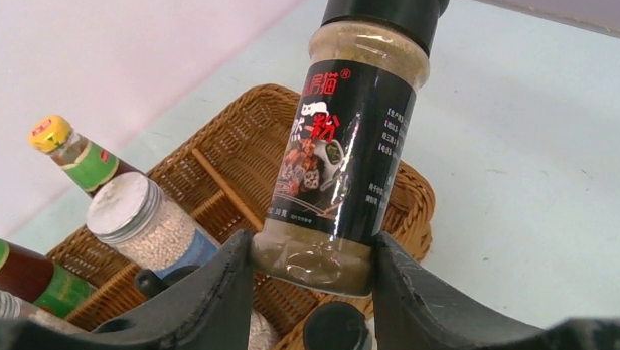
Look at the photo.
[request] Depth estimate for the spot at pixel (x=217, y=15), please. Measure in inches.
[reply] Roughly 26.5 inches
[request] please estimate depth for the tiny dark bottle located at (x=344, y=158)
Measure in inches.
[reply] Roughly 4.8 inches
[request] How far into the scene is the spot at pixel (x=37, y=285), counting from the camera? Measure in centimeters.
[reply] Roughly 39.8 centimeters
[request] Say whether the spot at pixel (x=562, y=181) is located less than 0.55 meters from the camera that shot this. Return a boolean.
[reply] True
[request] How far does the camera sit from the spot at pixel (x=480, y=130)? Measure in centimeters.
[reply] Roughly 44.0 centimeters
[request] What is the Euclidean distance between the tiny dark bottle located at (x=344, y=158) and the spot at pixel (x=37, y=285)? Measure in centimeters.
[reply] Roughly 39.5 centimeters
